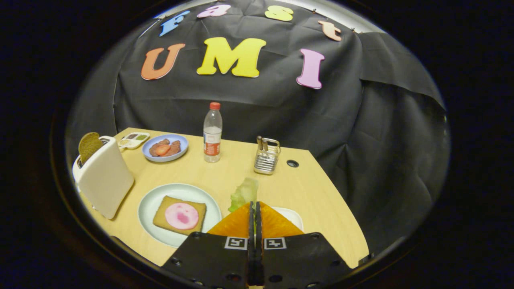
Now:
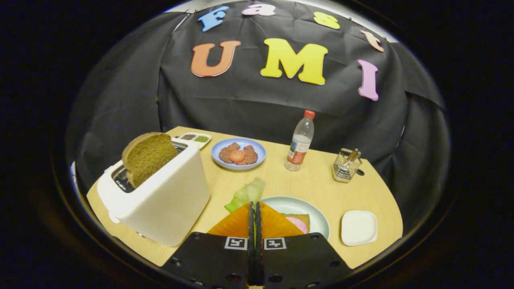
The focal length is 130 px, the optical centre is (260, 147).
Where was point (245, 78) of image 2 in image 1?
[184, 78]
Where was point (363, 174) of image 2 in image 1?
[296, 165]
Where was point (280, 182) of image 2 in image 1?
[193, 172]
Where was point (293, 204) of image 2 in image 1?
[191, 193]
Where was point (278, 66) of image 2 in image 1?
[213, 63]
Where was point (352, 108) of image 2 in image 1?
[289, 98]
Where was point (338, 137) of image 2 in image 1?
[277, 129]
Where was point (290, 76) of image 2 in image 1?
[223, 72]
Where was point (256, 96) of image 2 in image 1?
[190, 94]
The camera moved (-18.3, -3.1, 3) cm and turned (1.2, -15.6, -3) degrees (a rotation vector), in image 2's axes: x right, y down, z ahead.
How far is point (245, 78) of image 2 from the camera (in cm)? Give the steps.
In image 1: (184, 78)
Lens distortion: too large to triangulate
Depth by eye ≈ 62.6 cm
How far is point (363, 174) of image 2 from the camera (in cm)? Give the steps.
In image 1: (296, 165)
Lens distortion: too large to triangulate
Depth by eye ≈ 45.1 cm
